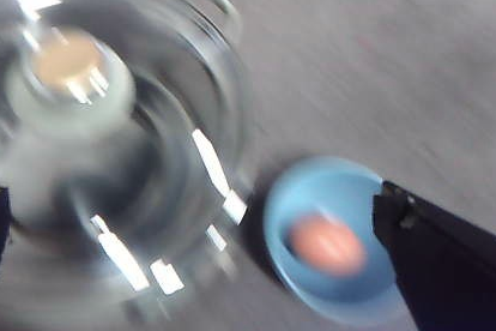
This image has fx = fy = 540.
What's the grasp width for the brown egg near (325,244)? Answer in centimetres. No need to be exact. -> roughly 4 centimetres
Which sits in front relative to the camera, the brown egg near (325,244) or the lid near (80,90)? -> the lid
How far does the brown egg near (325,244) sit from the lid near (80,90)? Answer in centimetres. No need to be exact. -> roughly 23 centimetres
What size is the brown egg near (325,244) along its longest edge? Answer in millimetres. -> roughly 62 millimetres
